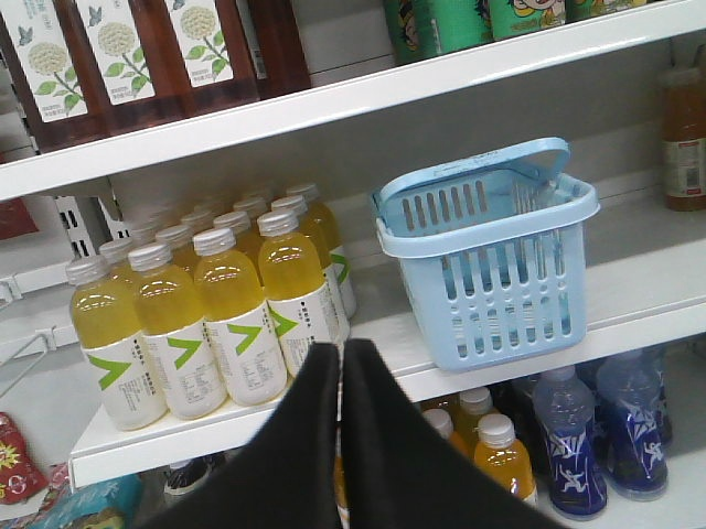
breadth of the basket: 16.6 cm
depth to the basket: 50.3 cm
